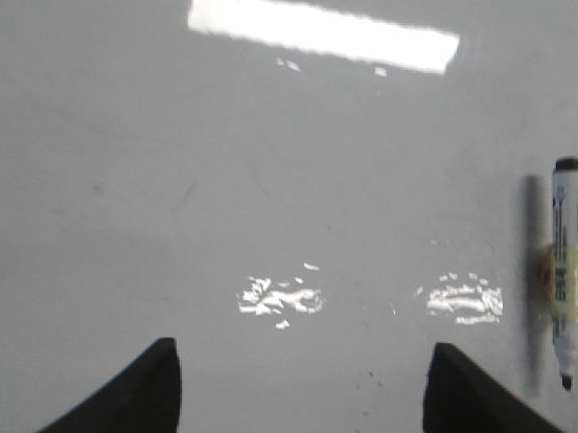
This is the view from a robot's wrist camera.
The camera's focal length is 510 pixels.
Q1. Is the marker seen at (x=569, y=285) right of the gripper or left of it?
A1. right

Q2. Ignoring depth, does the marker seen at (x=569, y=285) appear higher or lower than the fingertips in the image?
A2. higher

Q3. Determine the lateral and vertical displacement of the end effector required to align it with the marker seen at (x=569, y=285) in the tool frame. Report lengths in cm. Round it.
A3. 14 right and 5 down

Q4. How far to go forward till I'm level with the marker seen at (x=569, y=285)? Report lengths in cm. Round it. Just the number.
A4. 15

